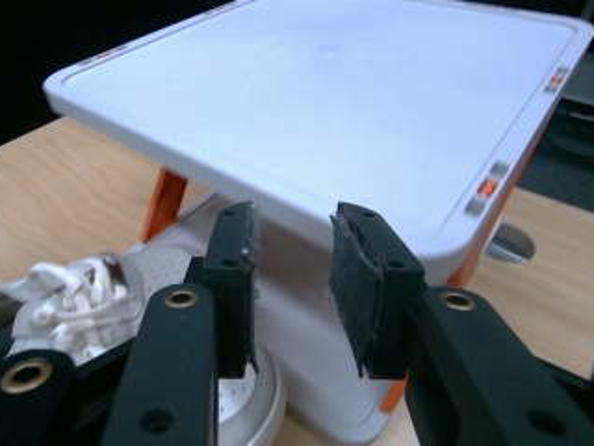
Out of pixel (518, 116) and the shoes near (77, 298), closest to the camera is the shoes near (77, 298).
Seen from the camera, pixel (489, 173) lies at a depth of 160 millimetres.
The actual distance between the shoes near (77, 298) and pixel (193, 54) is close to 173 millimetres.
Pixel (41, 242) appears at a camera distance of 360 millimetres.
The depth of pixel (227, 127) is 192 millimetres.
Measured from the camera, pixel (193, 54) is 258 millimetres away.
Seen from the camera, of pixel (78, 67) and pixel (56, 45) the further one is pixel (56, 45).
